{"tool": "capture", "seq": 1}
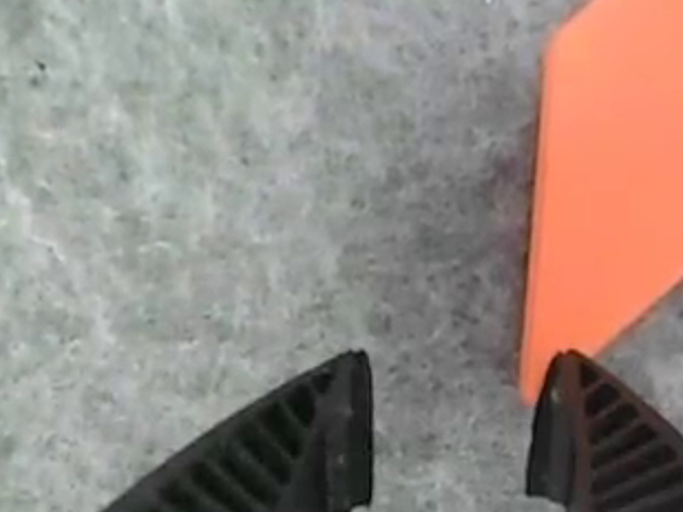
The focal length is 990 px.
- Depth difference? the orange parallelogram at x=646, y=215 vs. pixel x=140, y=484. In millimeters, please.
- Just about 22 millimetres.
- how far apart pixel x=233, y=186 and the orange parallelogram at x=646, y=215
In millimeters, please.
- That's roughly 55 millimetres.
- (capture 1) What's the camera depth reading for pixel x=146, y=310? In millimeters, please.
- Roughly 138 millimetres.
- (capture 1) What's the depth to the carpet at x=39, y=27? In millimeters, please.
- Approximately 133 millimetres.
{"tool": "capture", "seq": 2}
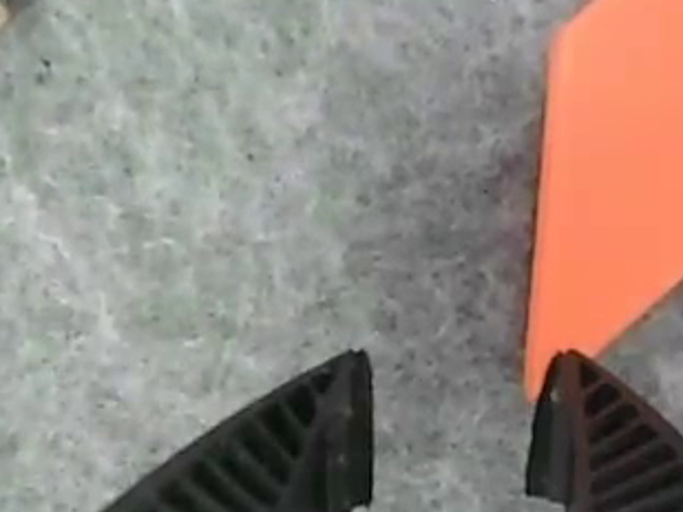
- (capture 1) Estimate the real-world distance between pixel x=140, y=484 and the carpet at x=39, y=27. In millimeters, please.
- Close to 63 millimetres.
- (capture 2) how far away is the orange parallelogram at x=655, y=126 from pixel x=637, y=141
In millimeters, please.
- Just about 3 millimetres.
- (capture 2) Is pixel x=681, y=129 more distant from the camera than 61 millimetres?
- yes
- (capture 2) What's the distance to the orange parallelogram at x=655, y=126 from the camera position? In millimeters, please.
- Depth: 123 millimetres.
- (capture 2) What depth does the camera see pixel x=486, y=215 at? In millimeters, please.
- Depth: 133 millimetres.
